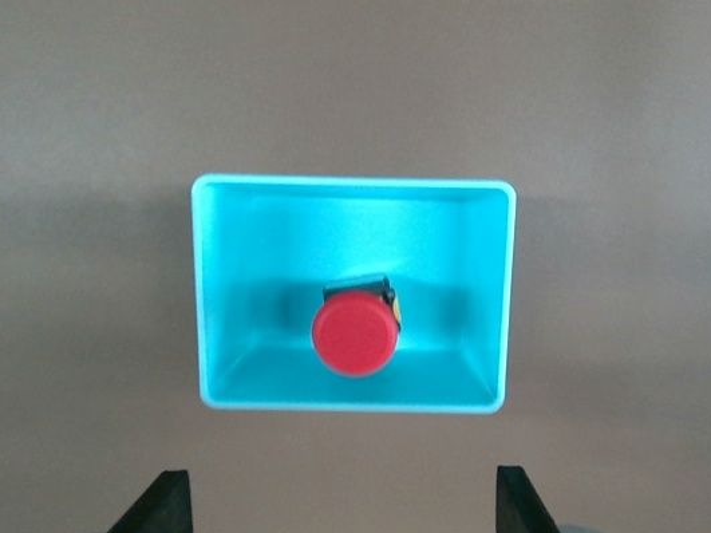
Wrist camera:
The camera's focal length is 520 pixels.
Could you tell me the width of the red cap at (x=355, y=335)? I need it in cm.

About 3.8 centimeters.

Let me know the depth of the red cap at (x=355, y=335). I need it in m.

About 0.230 meters.

